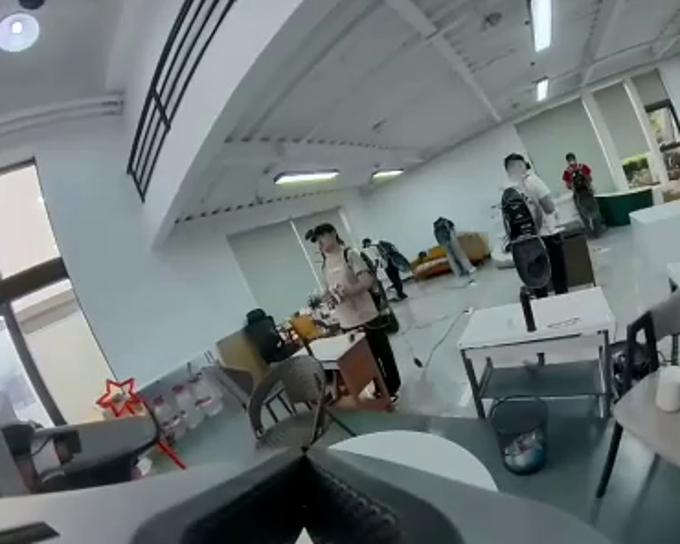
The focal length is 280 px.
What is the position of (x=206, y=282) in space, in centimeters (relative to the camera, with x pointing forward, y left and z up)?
(412.7, 211.7, -12.3)

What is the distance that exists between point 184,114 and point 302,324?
315.4cm

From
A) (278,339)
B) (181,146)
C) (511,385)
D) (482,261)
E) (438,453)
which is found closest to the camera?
(438,453)

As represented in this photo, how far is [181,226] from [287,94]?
282.0 centimetres

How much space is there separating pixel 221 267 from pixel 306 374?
347.9 cm

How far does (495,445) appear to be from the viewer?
111.3cm

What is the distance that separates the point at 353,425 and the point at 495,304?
275.1cm

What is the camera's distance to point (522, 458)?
89.2cm

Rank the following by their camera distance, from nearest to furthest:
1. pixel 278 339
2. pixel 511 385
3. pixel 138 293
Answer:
pixel 511 385 < pixel 138 293 < pixel 278 339

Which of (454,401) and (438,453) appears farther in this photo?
(454,401)

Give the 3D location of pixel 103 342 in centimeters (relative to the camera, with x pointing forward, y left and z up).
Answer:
(288.6, 317.0, -86.5)

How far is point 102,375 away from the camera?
287.4 cm

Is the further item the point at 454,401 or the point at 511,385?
the point at 454,401

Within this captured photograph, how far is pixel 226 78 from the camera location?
1650 mm

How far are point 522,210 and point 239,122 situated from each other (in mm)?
2662

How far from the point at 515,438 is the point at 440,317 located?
307.0 centimetres

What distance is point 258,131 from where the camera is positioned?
108.72 inches

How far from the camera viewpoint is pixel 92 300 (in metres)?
2.926

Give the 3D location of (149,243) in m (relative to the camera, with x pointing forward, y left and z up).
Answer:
(3.565, 2.768, 0.494)

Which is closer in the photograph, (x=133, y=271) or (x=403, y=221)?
(x=133, y=271)

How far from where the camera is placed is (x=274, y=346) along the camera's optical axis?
4372 millimetres

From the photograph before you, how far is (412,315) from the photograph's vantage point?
442.4 cm

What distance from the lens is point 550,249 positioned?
2.724 meters
